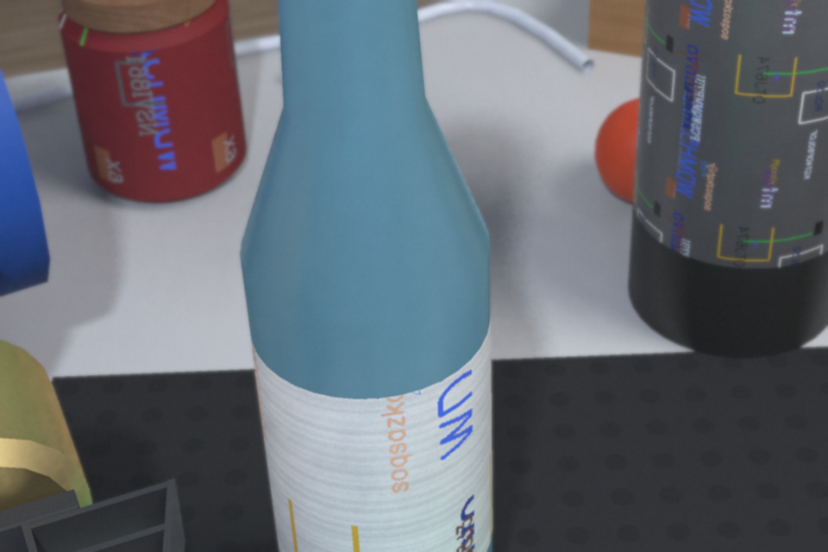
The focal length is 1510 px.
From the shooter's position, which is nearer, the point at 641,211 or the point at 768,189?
the point at 768,189

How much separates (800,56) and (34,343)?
28.9 centimetres

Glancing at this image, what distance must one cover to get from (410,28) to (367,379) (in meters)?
0.082

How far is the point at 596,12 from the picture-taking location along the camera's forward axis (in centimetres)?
69.6

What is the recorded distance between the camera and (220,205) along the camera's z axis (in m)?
0.619

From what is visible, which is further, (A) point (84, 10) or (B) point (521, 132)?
(B) point (521, 132)

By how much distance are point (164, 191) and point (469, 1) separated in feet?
0.678

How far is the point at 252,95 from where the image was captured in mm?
688

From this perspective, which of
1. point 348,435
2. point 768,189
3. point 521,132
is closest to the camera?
point 348,435

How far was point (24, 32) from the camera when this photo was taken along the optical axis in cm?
205.3

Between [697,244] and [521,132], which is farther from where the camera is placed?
[521,132]

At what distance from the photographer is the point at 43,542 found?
1.087 ft

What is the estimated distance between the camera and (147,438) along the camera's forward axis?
1.678 ft

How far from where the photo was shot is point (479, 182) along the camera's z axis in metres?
0.626

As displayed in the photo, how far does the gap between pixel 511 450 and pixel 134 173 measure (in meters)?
0.205

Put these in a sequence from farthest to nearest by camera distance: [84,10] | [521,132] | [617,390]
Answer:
1. [521,132]
2. [84,10]
3. [617,390]

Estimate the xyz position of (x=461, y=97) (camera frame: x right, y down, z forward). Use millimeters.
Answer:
(22, -80, 679)

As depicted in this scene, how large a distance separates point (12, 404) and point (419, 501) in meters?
0.103

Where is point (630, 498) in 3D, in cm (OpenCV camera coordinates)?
(6.9, 7.1, 48.1)

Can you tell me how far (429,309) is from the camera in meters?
0.342

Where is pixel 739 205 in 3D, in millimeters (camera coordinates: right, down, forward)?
(106, -23, 493)

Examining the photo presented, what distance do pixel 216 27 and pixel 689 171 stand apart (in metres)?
0.200

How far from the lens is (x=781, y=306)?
0.520 metres
